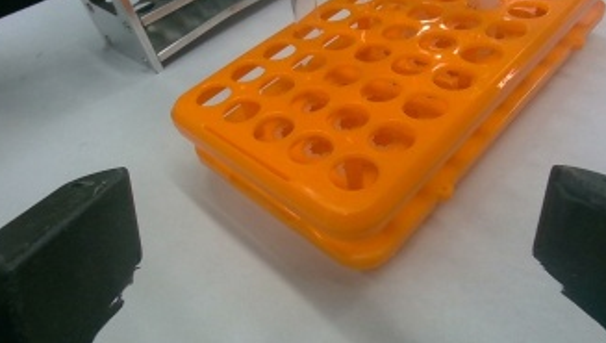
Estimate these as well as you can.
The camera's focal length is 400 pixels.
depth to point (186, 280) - 7 in.
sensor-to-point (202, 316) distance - 7 in.
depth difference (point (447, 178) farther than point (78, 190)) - 4 in.
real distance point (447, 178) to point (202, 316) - 5 in.
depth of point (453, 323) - 6 in.
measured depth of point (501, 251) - 7 in.
